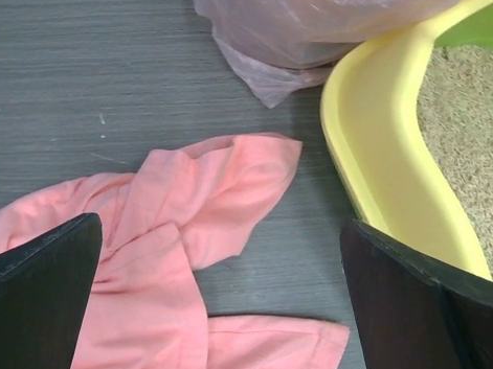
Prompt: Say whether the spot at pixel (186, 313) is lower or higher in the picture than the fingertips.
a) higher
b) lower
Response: b

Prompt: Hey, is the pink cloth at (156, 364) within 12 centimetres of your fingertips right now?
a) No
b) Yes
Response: a

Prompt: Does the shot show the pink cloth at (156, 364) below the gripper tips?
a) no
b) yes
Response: b

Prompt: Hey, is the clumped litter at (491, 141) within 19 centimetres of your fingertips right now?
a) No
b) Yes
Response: a

